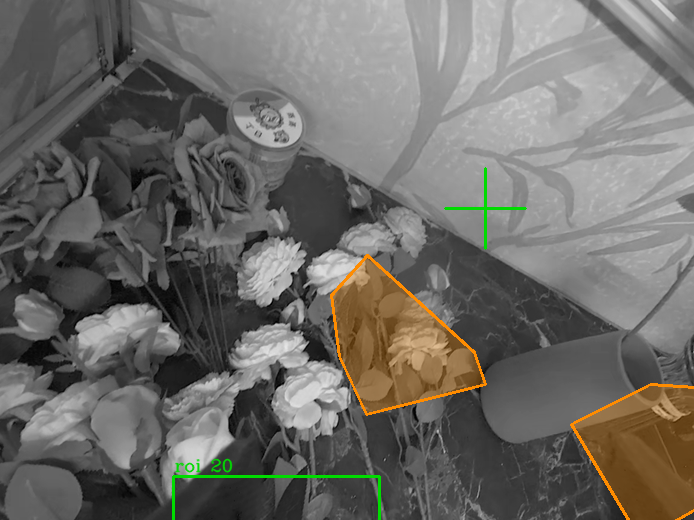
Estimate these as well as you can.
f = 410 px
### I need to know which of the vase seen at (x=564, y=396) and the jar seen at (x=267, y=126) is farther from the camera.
The jar

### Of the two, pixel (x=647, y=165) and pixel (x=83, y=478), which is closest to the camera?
Pixel (x=83, y=478)

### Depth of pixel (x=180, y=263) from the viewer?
Approx. 0.482 m

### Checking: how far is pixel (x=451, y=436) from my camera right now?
Approx. 0.507 m

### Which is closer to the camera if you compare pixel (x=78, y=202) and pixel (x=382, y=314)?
Pixel (x=78, y=202)

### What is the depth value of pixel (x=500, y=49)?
Approx. 0.414 m

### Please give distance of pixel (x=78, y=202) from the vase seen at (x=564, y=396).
Approx. 0.480 m

